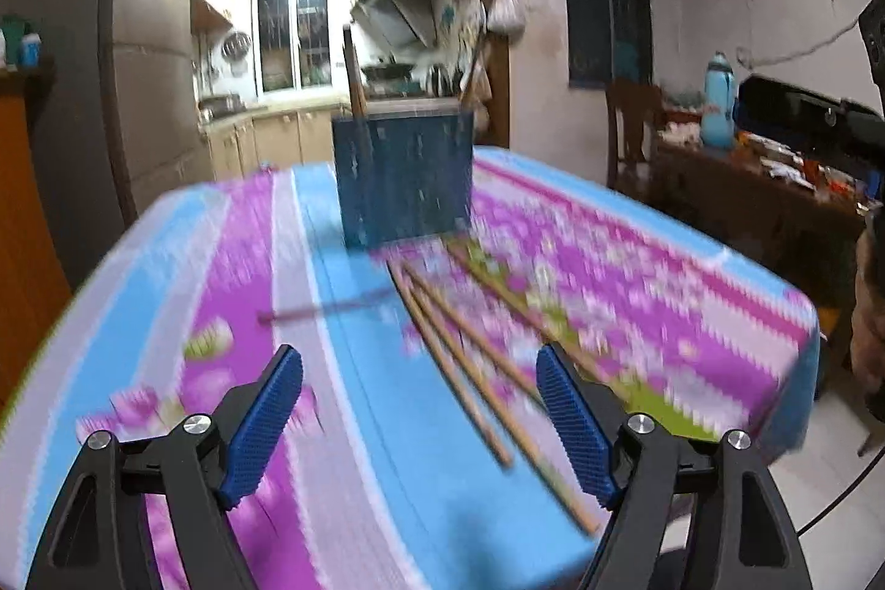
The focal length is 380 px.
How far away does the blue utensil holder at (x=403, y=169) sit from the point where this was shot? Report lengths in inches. 14.2 in
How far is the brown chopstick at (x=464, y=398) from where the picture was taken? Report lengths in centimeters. 20.4 cm
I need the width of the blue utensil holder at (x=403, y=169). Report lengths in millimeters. 138 mm
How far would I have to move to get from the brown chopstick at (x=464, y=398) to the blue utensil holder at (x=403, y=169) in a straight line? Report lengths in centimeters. 22.9 cm
